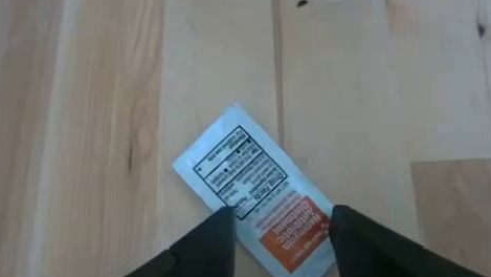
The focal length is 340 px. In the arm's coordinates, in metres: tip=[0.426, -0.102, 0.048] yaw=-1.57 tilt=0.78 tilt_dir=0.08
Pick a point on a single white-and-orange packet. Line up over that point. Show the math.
Single white-and-orange packet: pixel (263, 197)
Going straight down, the gripper lands at: (287, 223)
Offset right in the image ~ -0.006 m
Offset up in the image ~ 0.005 m
Image right, in the arm's axes = (cos(yaw), sin(yaw)) = (cos(-1.57), sin(-1.57)) = (0.001, -1.000)
Image up, in the arm's axes = (-sin(yaw), cos(yaw)) = (1.000, 0.001)
Move = offset right * image right + offset up * image up = -0.006 * (0.001, -1.000) + 0.005 * (1.000, 0.001) = (0.005, 0.006) m
Target = tip + move = (0.426, -0.102) + (0.005, 0.006) = (0.431, -0.096) m
Length of the move = sqrt(0.005**2 + 0.006**2) = 0.008 m
Lined up already (within 0.02 m)? 0.008 < 0.02, so yes
